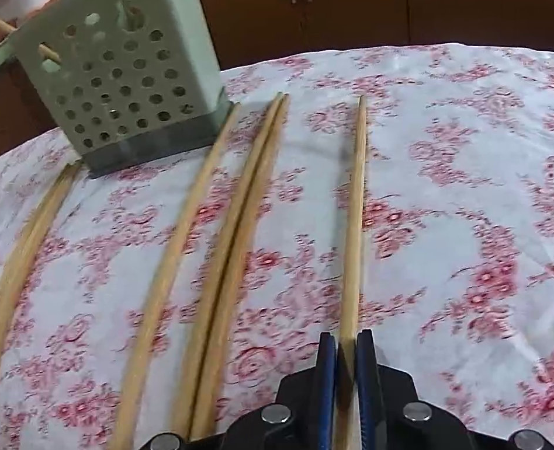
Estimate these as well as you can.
The straight-line distance between point (138, 35) and the single chopstick at (355, 224) is 17.2 centimetres.
Straight-line distance, point (265, 370) to point (456, 345): 7.2 centimetres.
Between point (406, 9) and point (389, 326), the one closer to the camera is point (389, 326).
Of the single chopstick at (355, 224) and point (304, 414), the camera is closer to point (304, 414).
Of point (250, 49) and point (456, 345), the more remote from the camera is point (250, 49).
Along the camera's viewing axis, point (138, 35) is 18.9 centimetres out.
The depth at point (265, 370) is 12.8 centimetres.
